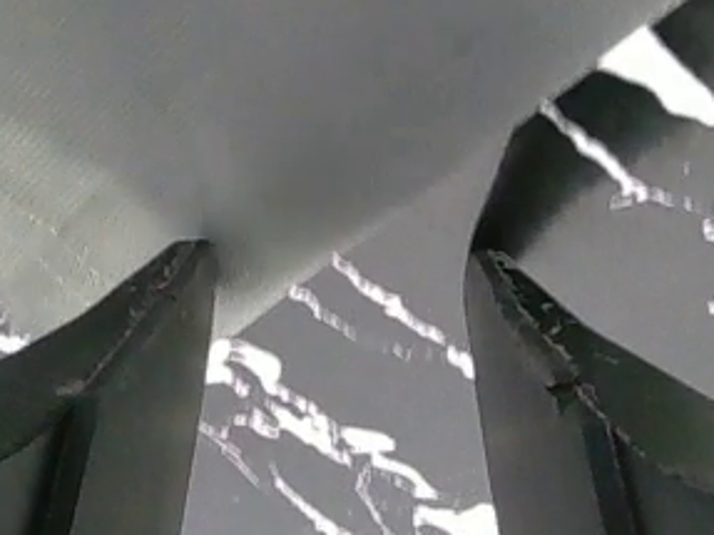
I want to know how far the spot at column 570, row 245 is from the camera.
144 mm.
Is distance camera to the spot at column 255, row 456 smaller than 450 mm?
Yep.
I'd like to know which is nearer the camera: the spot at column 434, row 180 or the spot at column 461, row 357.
The spot at column 434, row 180.
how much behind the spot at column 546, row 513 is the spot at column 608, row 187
35 mm.
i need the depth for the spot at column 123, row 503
97 mm.
